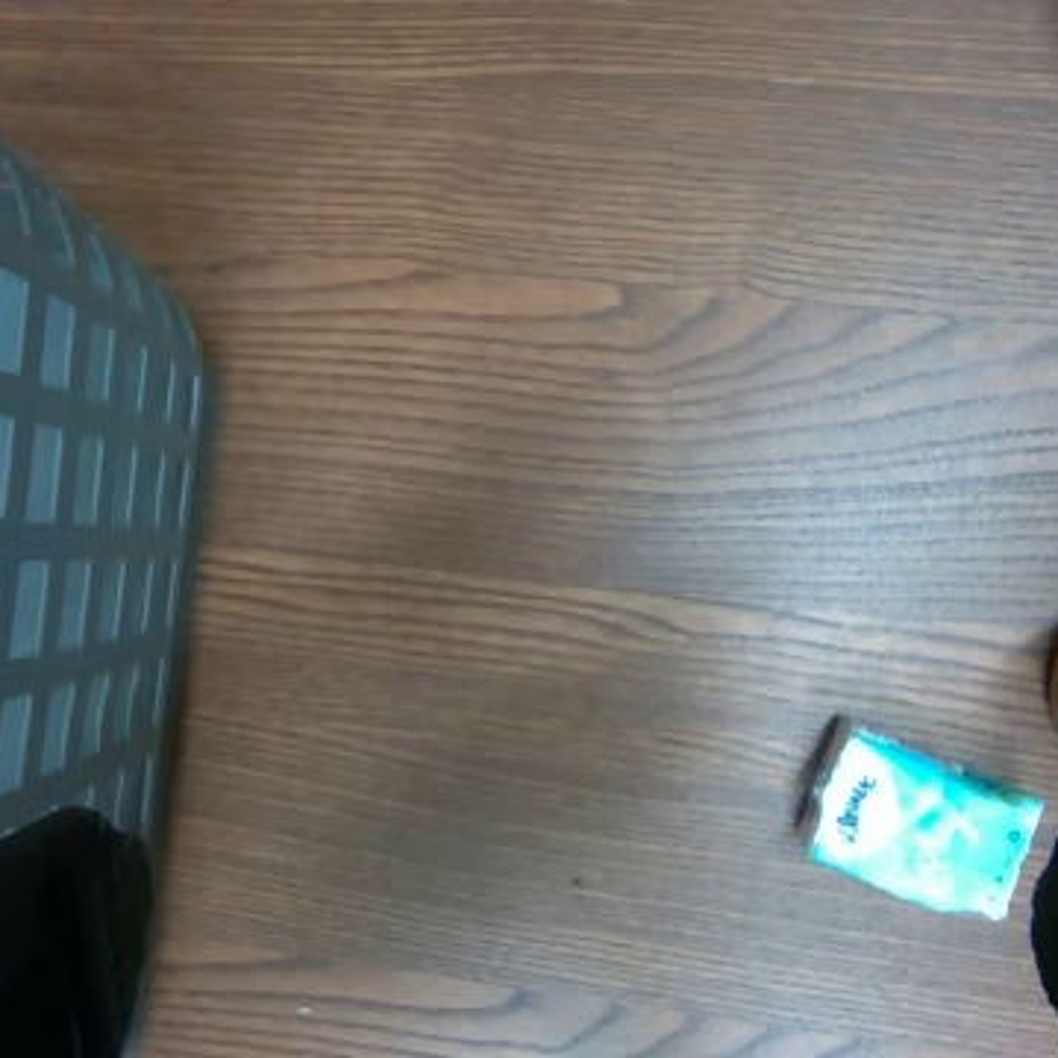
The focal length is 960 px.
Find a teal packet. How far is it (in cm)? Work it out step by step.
Pixel: (921, 827)
Edges: (814, 783), (1018, 868)
Apparent size = √((1018 − 814)² + (868 − 783)²) = 221 px
Physical size ≈ 7.6 cm
Depth = focal length × physical size ÷ apparent size = 960 × 7.6 ÷ 221 = 33.0 cm
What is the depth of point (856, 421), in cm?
37.6
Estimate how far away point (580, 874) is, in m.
0.380
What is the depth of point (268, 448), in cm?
39.5
